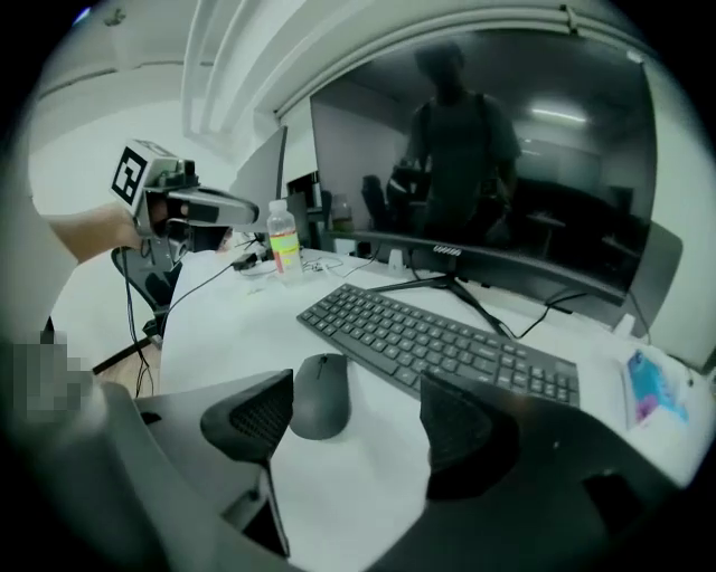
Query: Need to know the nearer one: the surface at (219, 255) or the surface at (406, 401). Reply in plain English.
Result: Going with the surface at (406, 401).
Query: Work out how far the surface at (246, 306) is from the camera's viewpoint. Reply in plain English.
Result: It's 34.1 centimetres away.
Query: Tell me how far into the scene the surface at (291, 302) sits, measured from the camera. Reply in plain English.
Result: I'd say 34.8 centimetres.
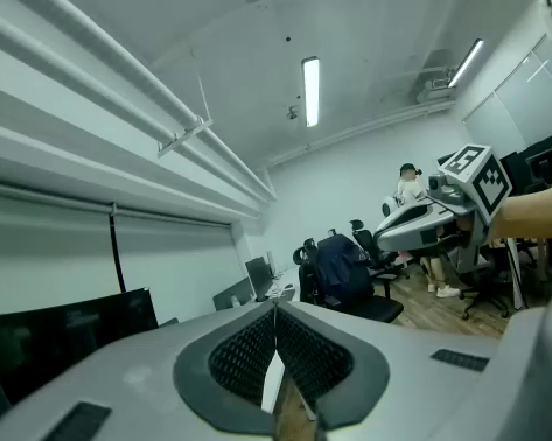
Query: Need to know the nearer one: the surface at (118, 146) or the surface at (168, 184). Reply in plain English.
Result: Going with the surface at (118, 146).
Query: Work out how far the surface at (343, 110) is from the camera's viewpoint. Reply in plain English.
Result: It's 292.7 centimetres away.
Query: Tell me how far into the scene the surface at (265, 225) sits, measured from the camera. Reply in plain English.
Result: I'd say 333.5 centimetres.
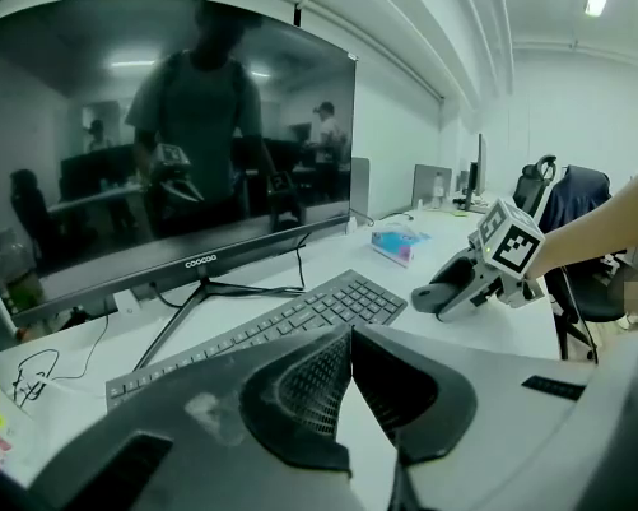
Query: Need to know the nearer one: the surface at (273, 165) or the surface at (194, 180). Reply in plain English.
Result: Going with the surface at (194, 180).
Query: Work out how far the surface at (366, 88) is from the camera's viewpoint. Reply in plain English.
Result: It's 78.5 centimetres away.
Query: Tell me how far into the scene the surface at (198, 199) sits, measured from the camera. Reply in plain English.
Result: I'd say 22.5 centimetres.
